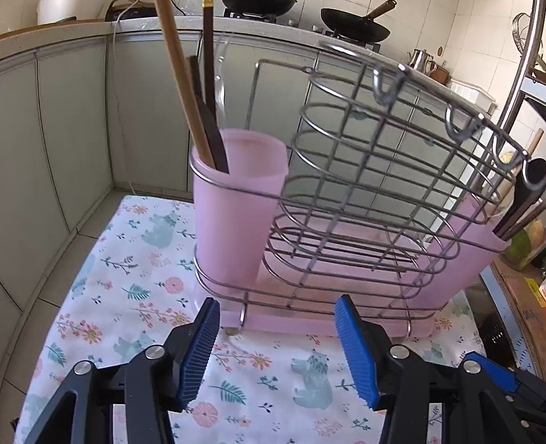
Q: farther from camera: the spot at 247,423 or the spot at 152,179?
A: spot at 152,179
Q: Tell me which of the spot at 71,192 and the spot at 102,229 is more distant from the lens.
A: spot at 102,229
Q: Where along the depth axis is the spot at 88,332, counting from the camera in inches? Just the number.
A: 7.2
